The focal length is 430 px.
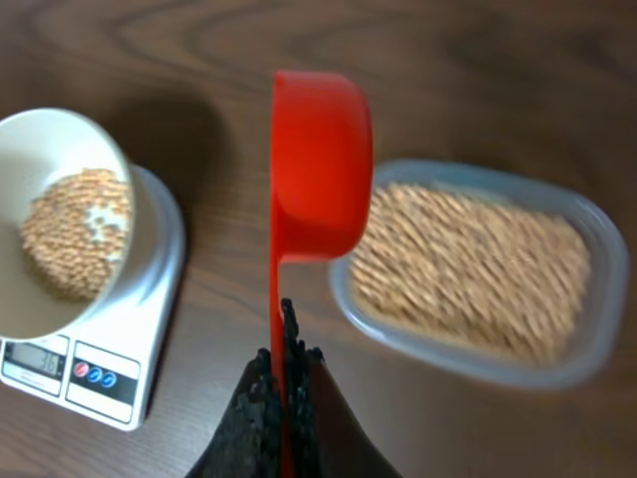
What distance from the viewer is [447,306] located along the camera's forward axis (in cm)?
28.7

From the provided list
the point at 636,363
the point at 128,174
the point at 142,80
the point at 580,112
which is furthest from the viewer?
the point at 142,80

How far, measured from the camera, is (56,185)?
1.132 ft

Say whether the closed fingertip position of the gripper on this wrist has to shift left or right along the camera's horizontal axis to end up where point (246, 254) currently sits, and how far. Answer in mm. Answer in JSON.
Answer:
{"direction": "left", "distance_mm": 52}

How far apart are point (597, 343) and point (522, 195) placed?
93 mm

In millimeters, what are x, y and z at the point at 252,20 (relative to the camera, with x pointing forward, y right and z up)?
(392, -61, 202)

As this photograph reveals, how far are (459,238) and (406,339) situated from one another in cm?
7.5

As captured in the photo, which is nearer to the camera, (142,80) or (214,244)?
(214,244)

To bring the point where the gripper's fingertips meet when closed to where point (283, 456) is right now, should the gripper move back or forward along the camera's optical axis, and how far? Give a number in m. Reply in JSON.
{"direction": "back", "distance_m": 0.030}

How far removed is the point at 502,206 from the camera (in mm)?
290

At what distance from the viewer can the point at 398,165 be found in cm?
28.1

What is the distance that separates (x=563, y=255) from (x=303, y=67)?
250 mm

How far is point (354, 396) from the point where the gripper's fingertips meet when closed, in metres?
0.261

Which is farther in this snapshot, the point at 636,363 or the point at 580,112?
the point at 580,112

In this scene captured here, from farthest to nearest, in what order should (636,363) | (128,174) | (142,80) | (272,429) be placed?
(142,80)
(636,363)
(128,174)
(272,429)

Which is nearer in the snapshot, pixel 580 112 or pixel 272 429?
pixel 272 429

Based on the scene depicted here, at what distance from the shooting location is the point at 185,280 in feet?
1.210

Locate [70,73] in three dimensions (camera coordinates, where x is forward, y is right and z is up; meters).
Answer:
(0.415, -0.254, 0.170)

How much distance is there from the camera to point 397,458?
12.93 inches

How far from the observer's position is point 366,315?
282mm

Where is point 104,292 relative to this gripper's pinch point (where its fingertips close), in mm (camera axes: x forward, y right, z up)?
(173, -129, -1)

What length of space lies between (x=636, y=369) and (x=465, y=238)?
0.152 meters

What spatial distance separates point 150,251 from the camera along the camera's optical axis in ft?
1.057

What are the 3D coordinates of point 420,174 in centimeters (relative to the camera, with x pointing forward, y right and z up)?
(28.3, 6.4, 4.1)

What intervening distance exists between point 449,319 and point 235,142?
8.99 inches

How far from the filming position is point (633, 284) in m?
0.323

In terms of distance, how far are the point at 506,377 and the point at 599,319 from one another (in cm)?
6.1
